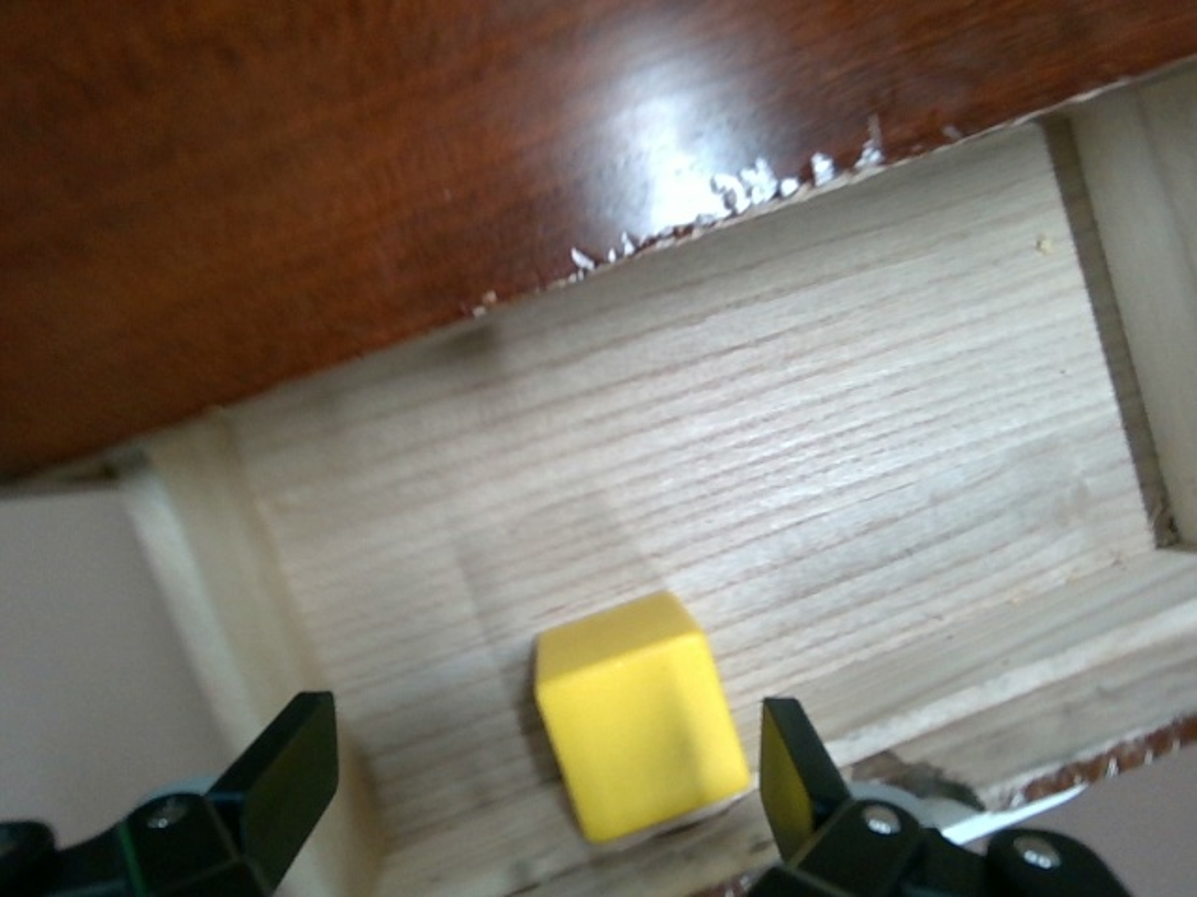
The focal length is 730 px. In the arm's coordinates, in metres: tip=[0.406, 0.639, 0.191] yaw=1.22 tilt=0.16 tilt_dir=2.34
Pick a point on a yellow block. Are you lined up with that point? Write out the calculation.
Yellow block: at (629, 692)
Where the gripper would land: (553, 659)
Gap right in the picture ≈ 0.021 m
Gap up in the picture ≈ -0.007 m
Picture right, in the arm's axes = (cos(yaw), sin(yaw)) = (cos(1.22), sin(1.22)) = (0.344, 0.939)
Picture up, in the arm's axes = (-sin(yaw), cos(yaw)) = (-0.939, 0.344)
Move = gap right × picture right + gap up × picture up = 0.021 × (0.344, 0.939) + (-0.007) × (-0.939, 0.344) = (0.014, 0.017) m
Target = tip + move = (0.406, 0.639) + (0.014, 0.017) = (0.420, 0.656) m
Length of the move = √(0.014² + 0.017²) = 0.022 m
Lined up (within 0.02 m)? 0.022 ≥ 0.02, so no
